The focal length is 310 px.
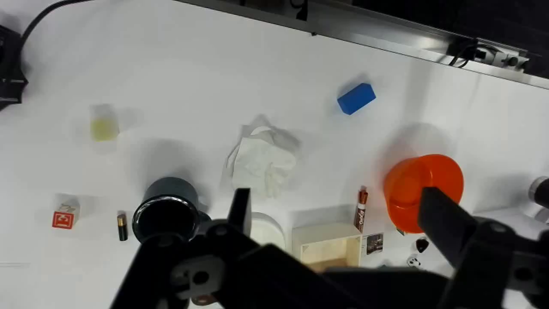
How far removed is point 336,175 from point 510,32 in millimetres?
1513

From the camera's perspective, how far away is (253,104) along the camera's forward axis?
0.573m

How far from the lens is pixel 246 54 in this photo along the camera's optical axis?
21.43 inches

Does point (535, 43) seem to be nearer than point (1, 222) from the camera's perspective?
No

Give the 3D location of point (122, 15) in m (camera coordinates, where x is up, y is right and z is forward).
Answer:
(0.218, -0.237, 0.486)

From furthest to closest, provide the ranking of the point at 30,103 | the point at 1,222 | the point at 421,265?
the point at 421,265 → the point at 1,222 → the point at 30,103

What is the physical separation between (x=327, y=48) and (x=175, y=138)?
1.042 ft

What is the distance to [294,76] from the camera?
1.883ft

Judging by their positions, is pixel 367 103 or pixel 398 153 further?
pixel 398 153

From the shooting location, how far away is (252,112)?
1.893 feet

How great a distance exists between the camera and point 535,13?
155.8 cm

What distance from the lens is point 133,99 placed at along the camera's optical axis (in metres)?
0.527

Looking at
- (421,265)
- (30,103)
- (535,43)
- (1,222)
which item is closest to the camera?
(30,103)

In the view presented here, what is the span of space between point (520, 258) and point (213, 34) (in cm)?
51.3

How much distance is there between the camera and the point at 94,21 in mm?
481

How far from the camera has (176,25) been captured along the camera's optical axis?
1.664 ft

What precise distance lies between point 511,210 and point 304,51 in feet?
2.214

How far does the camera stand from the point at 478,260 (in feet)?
0.297

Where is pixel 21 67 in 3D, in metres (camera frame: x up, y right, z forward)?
(0.135, -0.387, 0.480)

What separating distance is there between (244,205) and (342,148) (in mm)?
525

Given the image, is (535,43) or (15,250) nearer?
(15,250)

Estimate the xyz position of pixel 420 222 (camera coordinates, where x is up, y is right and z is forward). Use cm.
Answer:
(-3.4, 7.4, 16.2)

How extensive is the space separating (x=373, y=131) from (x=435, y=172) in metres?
0.179
